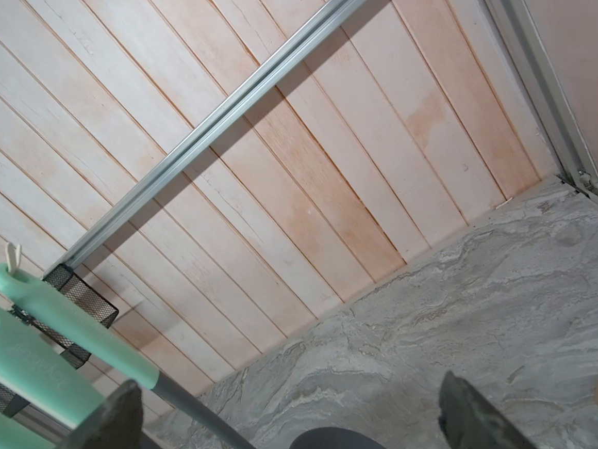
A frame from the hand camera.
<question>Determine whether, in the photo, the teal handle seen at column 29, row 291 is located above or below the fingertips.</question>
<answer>above</answer>
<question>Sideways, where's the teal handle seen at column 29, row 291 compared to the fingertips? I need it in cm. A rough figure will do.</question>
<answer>left 15</answer>
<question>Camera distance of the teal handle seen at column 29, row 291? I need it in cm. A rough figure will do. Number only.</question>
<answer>19</answer>
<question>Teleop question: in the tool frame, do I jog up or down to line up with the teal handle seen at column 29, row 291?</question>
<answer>down</answer>
